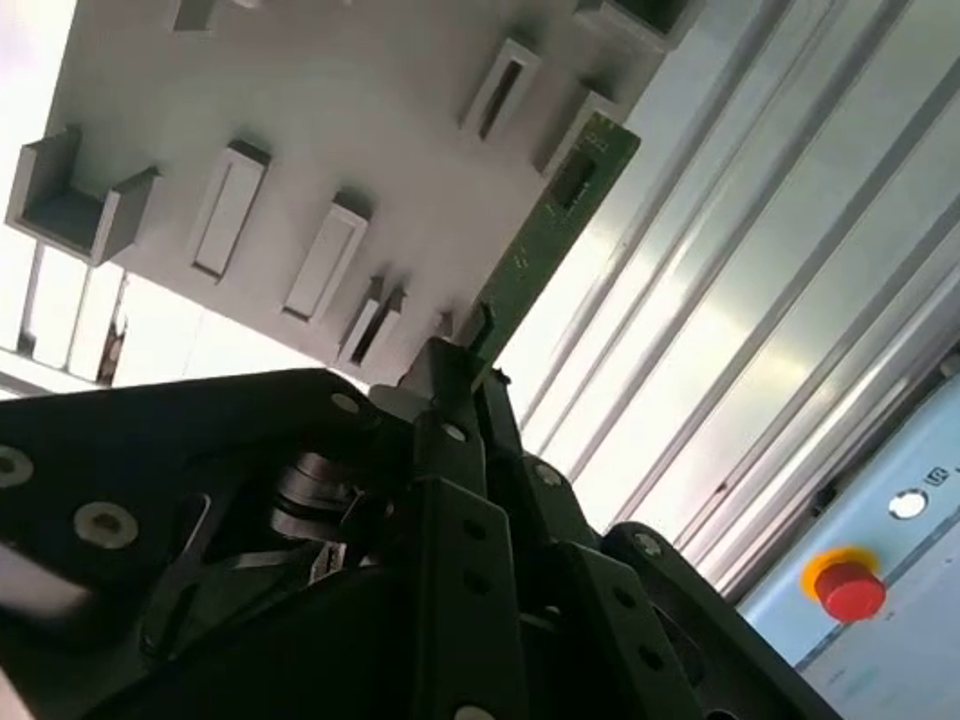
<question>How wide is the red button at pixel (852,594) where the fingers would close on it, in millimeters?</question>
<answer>Around 31 mm across.</answer>
